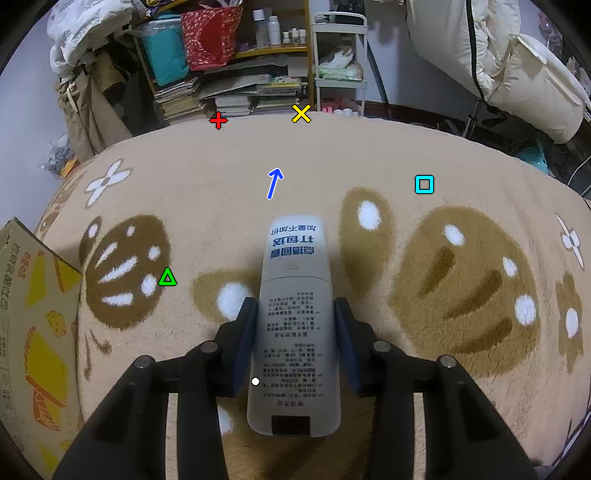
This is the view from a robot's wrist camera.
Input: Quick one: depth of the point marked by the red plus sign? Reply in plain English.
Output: About 29.8 cm.
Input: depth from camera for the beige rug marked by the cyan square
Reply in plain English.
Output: The depth is 19.6 cm.
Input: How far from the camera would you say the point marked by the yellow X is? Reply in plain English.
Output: It's 29.0 cm away.
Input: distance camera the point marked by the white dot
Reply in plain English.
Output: The camera is 8.8 cm from the point marked by the white dot.
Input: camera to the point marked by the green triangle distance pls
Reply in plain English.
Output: It's 16.2 cm away.
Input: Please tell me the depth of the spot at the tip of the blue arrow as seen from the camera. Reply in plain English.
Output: Estimated at 21.6 cm.
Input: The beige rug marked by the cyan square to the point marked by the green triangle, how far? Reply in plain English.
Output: Looks like 25.0 cm.
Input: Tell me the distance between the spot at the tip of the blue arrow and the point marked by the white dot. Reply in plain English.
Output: approx 18.5 cm
